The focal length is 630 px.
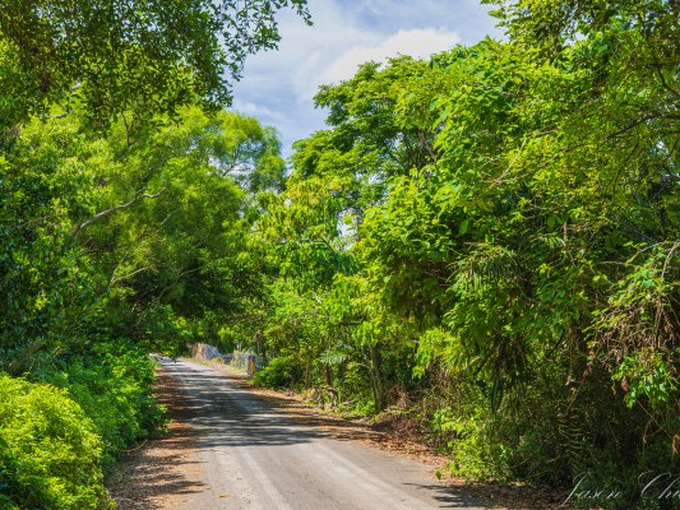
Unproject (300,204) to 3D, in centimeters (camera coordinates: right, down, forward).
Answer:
(-110, -141, 1760)

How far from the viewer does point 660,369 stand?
258 inches

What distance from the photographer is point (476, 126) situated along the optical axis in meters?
8.43

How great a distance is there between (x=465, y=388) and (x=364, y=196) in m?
6.53

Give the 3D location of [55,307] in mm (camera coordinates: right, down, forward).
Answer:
(-4884, 909, 10794)

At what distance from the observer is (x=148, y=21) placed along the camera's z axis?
22.2 ft

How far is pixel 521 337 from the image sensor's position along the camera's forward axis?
9.82m

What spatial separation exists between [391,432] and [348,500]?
10030 millimetres

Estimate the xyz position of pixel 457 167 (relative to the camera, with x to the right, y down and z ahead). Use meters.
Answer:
(1.48, -1.10, 7.97)

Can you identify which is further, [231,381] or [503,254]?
[231,381]

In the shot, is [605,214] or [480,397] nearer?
[605,214]

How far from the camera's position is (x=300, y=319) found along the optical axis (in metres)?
23.6

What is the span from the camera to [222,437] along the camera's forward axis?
17.6m

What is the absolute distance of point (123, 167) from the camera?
747 inches

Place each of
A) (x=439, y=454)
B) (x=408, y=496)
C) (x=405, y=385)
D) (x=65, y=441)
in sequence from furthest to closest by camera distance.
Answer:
1. (x=405, y=385)
2. (x=439, y=454)
3. (x=408, y=496)
4. (x=65, y=441)

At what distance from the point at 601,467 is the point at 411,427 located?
973 centimetres

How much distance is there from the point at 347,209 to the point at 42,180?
1136cm

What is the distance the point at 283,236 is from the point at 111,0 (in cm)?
1188

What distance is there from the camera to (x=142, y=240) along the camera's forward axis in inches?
823

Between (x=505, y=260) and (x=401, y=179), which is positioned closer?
(x=505, y=260)

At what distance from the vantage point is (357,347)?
23.1 metres

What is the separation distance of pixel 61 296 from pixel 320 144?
42.4 ft

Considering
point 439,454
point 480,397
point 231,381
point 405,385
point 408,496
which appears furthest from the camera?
point 231,381
